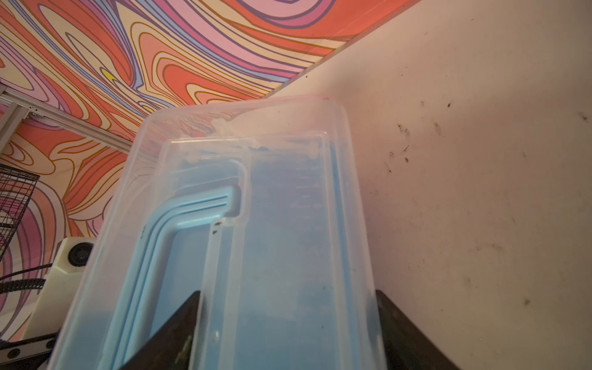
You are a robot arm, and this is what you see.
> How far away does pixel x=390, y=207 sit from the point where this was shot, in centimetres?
It's 18.5 cm away.
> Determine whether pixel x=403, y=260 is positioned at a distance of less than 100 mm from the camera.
No.
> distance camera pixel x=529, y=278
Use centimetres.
Looks like 12.1 cm.
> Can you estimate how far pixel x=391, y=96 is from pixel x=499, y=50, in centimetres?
I get 8.2 cm.
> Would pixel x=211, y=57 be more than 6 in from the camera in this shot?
Yes.
